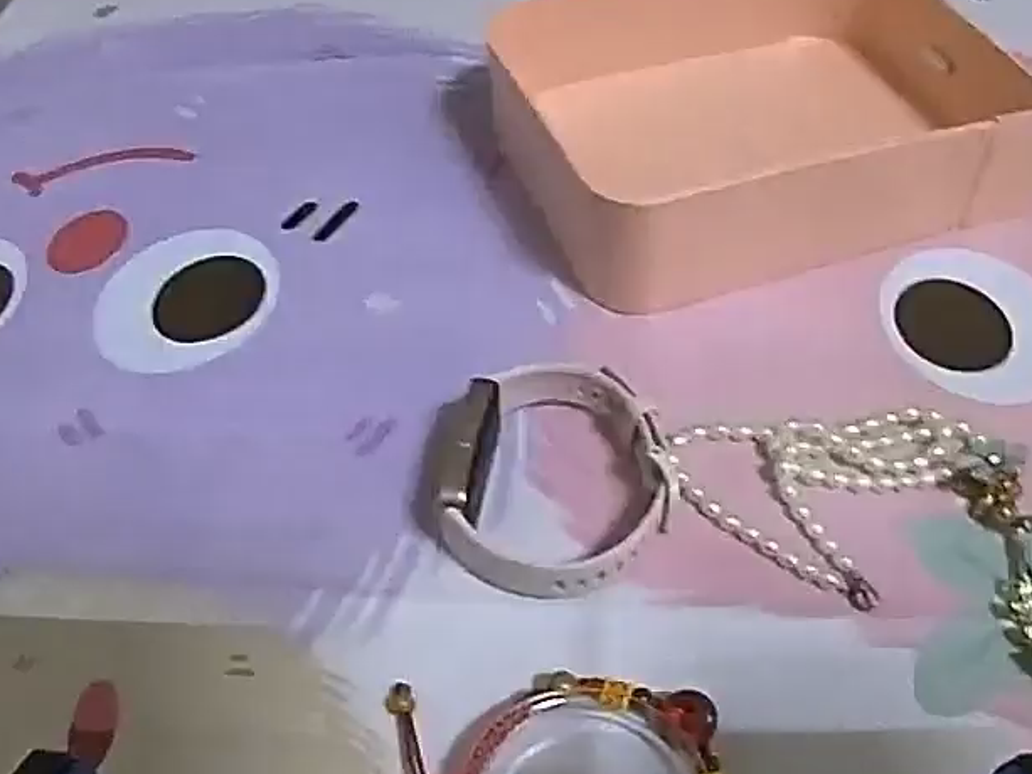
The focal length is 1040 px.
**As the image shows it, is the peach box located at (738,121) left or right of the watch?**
Right

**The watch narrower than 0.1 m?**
Yes

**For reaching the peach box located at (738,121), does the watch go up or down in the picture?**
Up

